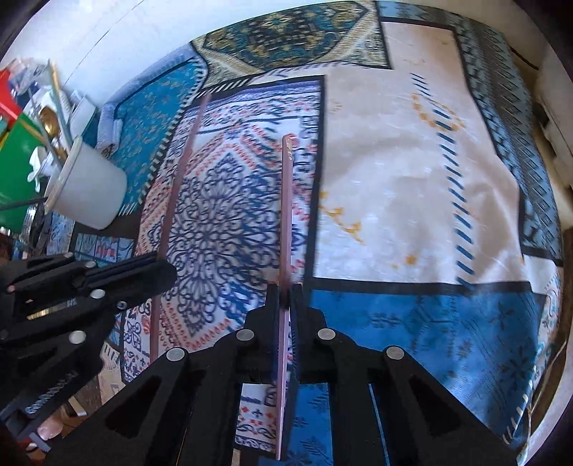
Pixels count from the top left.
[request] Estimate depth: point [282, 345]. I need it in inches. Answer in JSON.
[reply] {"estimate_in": 5}
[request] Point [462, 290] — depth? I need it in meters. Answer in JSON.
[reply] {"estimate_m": 0.10}
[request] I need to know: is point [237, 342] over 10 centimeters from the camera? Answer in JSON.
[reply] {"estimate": false}
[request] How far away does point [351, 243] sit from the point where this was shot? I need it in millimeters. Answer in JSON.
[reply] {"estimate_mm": 127}
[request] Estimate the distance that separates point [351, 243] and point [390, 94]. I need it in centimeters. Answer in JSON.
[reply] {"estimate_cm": 15}
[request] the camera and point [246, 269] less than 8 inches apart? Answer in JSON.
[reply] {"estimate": true}
